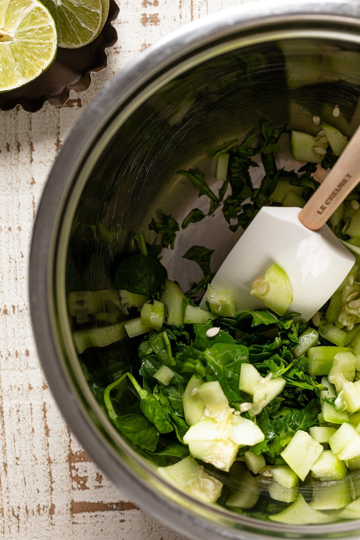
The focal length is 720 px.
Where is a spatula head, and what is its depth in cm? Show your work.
Position in the image: (291, 255)
Edge pixels: (223, 262), (354, 260)
Apparent size = √((354 - 223)² + (262 - 260)²) = 131 px
Physical size ≈ 6.9 cm
Depth = focal length × physical size / apparent size = 720 × 6.9 / 131 = 37.9 cm
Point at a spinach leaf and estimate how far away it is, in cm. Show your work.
Position in the image: (144, 404)
Edge pixels: (113, 382), (172, 428)
Apparent size = √((172 - 113)² + (428 - 382)²) = 75 px
Physical size ≈ 3.8 cm
Depth = focal length × physical size / apparent size = 720 × 3.8 / 75 = 36.5 cm
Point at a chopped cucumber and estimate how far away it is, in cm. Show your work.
Position in the image: (192, 480)
Edge pixels: (158, 467), (220, 494)
Apparent size = √((220 - 158)² + (494 - 467)²) = 68 px
Physical size ≈ 3.2 cm
Depth = focal length × physical size / apparent size = 720 × 3.2 / 68 = 33.9 cm
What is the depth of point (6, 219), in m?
0.408
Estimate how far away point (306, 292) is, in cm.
37.9
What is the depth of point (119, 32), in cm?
40.0
